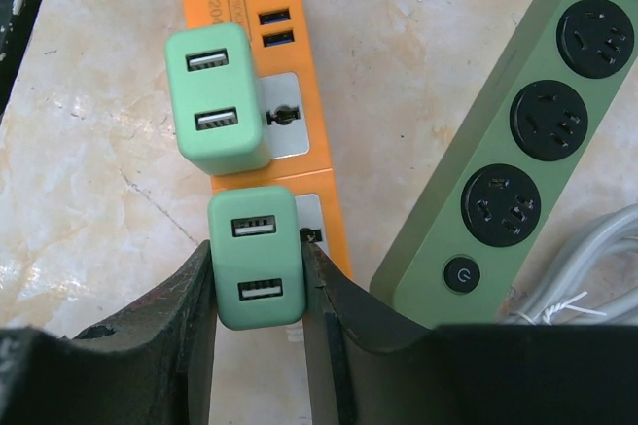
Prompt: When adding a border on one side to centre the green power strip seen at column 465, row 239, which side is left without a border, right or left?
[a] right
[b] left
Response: b

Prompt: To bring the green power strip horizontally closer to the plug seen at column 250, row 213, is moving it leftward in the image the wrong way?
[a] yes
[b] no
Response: b

